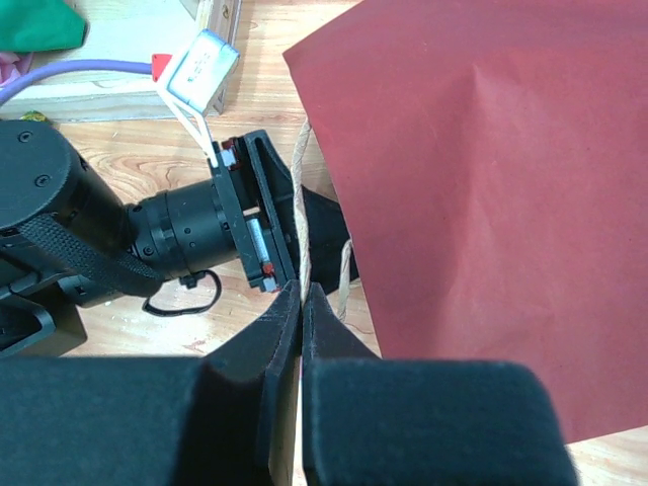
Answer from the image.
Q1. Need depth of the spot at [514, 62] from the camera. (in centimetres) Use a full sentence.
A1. Along the camera's viewing axis, the spot at [514, 62] is 19.2 cm out.

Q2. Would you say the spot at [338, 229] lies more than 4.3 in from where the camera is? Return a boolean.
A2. true

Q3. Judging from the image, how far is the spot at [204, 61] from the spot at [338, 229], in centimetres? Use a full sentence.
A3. The spot at [204, 61] and the spot at [338, 229] sit about 12.4 cm from each other.

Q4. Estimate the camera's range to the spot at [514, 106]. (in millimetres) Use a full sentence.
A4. The spot at [514, 106] is at a depth of 187 mm.

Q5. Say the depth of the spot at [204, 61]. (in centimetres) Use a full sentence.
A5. The spot at [204, 61] appears at a camera distance of 22.4 cm.

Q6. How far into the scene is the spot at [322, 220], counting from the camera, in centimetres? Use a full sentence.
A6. The camera is separated from the spot at [322, 220] by 23.3 cm.

